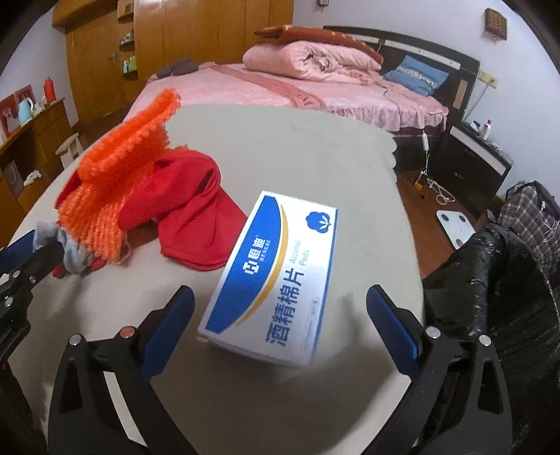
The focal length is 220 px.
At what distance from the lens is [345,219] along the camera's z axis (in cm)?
18.5

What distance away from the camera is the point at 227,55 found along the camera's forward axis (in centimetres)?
221.8

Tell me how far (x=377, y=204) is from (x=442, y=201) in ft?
4.035

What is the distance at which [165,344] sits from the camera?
0.072m

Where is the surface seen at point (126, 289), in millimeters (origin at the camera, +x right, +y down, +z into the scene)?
(-114, 45, 124)

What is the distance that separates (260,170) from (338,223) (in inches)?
3.95

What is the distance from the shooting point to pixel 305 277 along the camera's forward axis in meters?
0.106

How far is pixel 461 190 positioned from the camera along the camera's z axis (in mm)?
1016

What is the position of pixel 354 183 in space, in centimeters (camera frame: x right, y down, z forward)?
(8.0, -5.0, 22.2)

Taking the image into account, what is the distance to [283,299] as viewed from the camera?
0.322 feet

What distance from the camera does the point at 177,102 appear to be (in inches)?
5.09

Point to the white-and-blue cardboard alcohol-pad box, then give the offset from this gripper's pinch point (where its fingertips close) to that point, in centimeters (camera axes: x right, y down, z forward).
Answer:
(276,276), offset (-0.3, -1.3, -2.4)

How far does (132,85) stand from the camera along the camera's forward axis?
1965 mm

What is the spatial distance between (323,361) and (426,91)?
1719mm

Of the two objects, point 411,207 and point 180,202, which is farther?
point 411,207

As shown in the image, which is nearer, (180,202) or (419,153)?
(180,202)

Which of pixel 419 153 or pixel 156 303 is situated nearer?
pixel 156 303

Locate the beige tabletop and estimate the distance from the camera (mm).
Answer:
(297, 147), 262 mm

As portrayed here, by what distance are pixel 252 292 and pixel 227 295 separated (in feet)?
0.040
